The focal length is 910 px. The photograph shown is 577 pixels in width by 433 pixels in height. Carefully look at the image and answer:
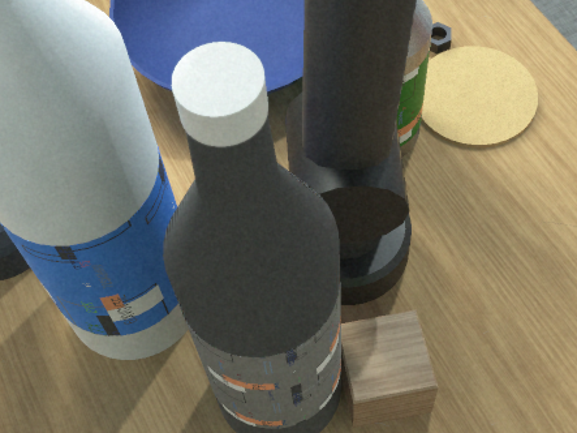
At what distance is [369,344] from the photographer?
1.680ft

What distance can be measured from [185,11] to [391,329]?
318mm

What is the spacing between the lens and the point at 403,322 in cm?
51.7

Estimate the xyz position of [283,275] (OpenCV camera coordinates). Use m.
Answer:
(-0.002, 0.023, 0.360)

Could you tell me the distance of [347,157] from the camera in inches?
17.86

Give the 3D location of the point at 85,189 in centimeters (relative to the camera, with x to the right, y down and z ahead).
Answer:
(-8.9, -1.2, 39.5)

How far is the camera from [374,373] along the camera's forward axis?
50.4cm

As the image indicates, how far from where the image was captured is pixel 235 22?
68.8 cm

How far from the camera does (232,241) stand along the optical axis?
345 mm

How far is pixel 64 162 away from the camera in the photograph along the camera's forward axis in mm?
373

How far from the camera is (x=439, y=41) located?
66.1cm

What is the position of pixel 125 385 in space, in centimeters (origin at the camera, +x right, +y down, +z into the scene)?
(-10.0, 10.4, 55.7)

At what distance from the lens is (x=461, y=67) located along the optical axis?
0.66 metres
